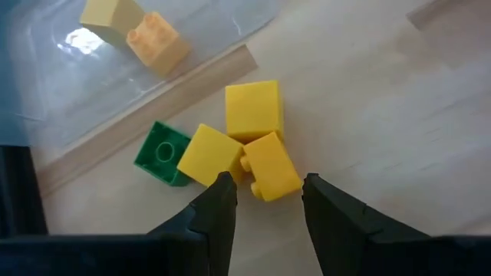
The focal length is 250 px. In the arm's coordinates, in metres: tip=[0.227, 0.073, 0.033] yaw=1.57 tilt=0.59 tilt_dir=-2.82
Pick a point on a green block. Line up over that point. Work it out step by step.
Green block: at (166, 142)
Going straight down, the gripper lands at: (275, 184)
Gap right in the image ≈ -0.068 m
Gap up in the image ≈ 0.027 m
Image right, in the arm's axes = (cos(yaw), sin(yaw)) = (cos(1.57), sin(1.57)) = (0.001, 1.000)
Image up, in the arm's axes = (-sin(yaw), cos(yaw)) = (-1.000, 0.001)
Move = gap right × image right + gap up × image up = -0.068 × (0.001, 1.000) + 0.027 × (-1.000, 0.001) = (-0.027, -0.068) m
New position = tip + move = (0.227, 0.073) + (-0.027, -0.068) = (0.200, 0.005) m
Length of the move = √((-0.027)² + (-0.068)²) = 0.073 m
Lined up already (within 0.02 m)? 0.073 ≥ 0.02, so no
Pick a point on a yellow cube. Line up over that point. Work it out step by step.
Yellow cube: at (266, 161)
Going straight down, the gripper lands at: (275, 184)
Gap right in the image ≈ -0.004 m
Gap up in the image ≈ 0.012 m
Image right, in the arm's axes = (cos(yaw), sin(yaw)) = (cos(1.57), sin(1.57)) = (0.001, 1.000)
Image up, in the arm's axes = (-sin(yaw), cos(yaw)) = (-1.000, 0.001)
Move = gap right × image right + gap up × image up = -0.004 × (0.001, 1.000) + 0.012 × (-1.000, 0.001) = (-0.012, -0.004) m
New position = tip + move = (0.227, 0.073) + (-0.012, -0.004) = (0.215, 0.069) m
Length of the move = √((-0.012)² + (-0.004)²) = 0.013 m
Lined up already (within 0.02 m)? 0.013 < 0.02, so yes
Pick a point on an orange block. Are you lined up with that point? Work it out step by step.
Orange block: at (156, 42)
Going straight down, the gripper lands at: (275, 184)
Gap right in the image ≈ -0.080 m
Gap up in the image ≈ 0.098 m
Image right, in the arm's axes = (cos(yaw), sin(yaw)) = (cos(1.57), sin(1.57)) = (0.001, 1.000)
Image up, in the arm's axes = (-sin(yaw), cos(yaw)) = (-1.000, 0.001)
Move = gap right × image right + gap up × image up = -0.080 × (0.001, 1.000) + 0.098 × (-1.000, 0.001) = (-0.098, -0.080) m
New position = tip + move = (0.227, 0.073) + (-0.098, -0.080) = (0.129, -0.007) m
Length of the move = √((-0.098)² + (-0.080)²) = 0.127 m
Lined up (within 0.02 m)? 0.127 ≥ 0.02, so no
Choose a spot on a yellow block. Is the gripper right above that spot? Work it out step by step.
Yellow block: at (253, 99)
Going straight down, the gripper lands at: (275, 184)
Gap right in the image ≈ -0.010 m
Gap up in the image ≈ 0.047 m
Image right, in the arm's axes = (cos(yaw), sin(yaw)) = (cos(1.57), sin(1.57)) = (0.001, 1.000)
Image up, in the arm's axes = (-sin(yaw), cos(yaw)) = (-1.000, 0.001)
Move = gap right × image right + gap up × image up = -0.010 × (0.001, 1.000) + 0.047 × (-1.000, 0.001) = (-0.047, -0.010) m
New position = tip + move = (0.227, 0.073) + (-0.047, -0.010) = (0.180, 0.063) m
Length of the move = √((-0.047)² + (-0.010)²) = 0.048 m
Lined up (within 0.02 m)? 0.048 ≥ 0.02, so no
